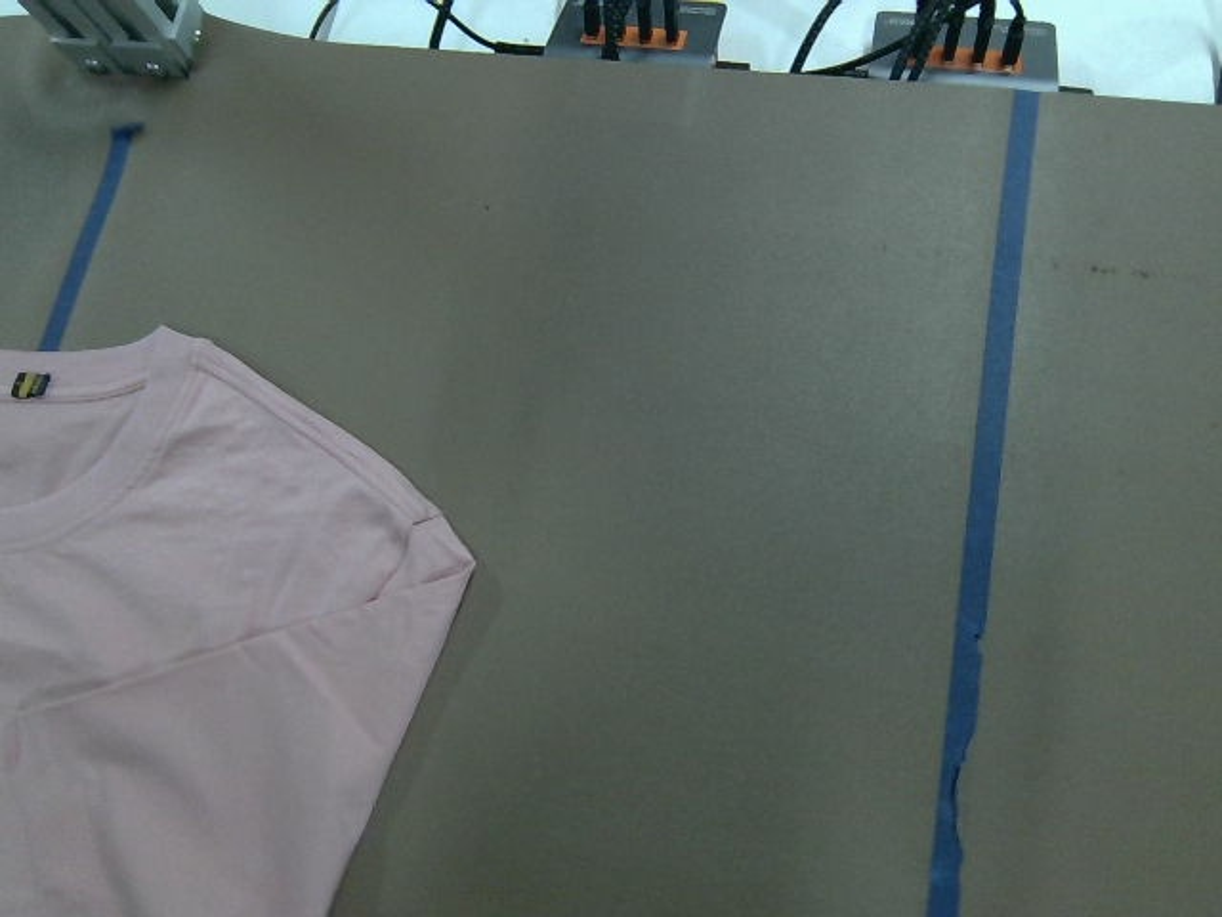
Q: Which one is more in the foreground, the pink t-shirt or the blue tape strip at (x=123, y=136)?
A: the pink t-shirt
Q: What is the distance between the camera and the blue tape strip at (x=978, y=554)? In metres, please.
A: 0.318 meters
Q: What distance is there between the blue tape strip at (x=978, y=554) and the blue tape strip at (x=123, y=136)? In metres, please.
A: 0.424 meters
